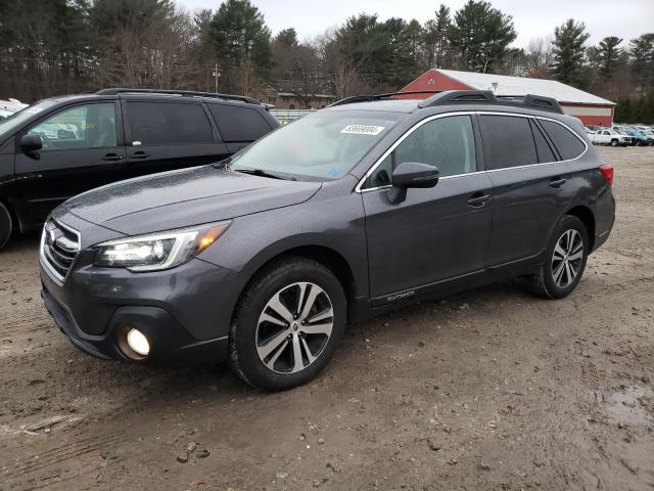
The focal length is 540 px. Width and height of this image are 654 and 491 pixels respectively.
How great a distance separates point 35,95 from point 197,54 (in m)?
16.5

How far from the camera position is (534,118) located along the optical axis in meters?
4.70

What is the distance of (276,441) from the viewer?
2783 millimetres

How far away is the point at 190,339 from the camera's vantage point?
2.77m

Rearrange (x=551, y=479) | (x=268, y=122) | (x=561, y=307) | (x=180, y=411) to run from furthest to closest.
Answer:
(x=268, y=122) → (x=561, y=307) → (x=180, y=411) → (x=551, y=479)

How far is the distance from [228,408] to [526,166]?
303cm

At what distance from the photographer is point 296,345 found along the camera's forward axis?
3.19m

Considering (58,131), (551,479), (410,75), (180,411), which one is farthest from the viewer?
(410,75)

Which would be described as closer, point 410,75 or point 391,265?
point 391,265

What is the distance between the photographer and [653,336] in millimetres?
4281

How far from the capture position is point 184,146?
21.9ft

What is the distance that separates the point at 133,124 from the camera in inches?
251

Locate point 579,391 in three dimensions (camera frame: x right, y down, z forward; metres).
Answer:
(1.58, 0.91, 3.38)

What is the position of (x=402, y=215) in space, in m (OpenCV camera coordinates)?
(0.49, -0.20, 3.53)

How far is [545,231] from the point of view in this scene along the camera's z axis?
456 centimetres

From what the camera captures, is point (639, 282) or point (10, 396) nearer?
point (10, 396)

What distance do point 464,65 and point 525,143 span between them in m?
80.7

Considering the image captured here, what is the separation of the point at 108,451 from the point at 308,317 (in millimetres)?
1255

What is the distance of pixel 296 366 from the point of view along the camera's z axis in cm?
323

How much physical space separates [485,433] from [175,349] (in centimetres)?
170

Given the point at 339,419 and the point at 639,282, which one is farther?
the point at 639,282

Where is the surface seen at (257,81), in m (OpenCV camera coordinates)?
(-7.98, -18.69, 61.66)

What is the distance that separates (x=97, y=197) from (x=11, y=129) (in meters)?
3.19
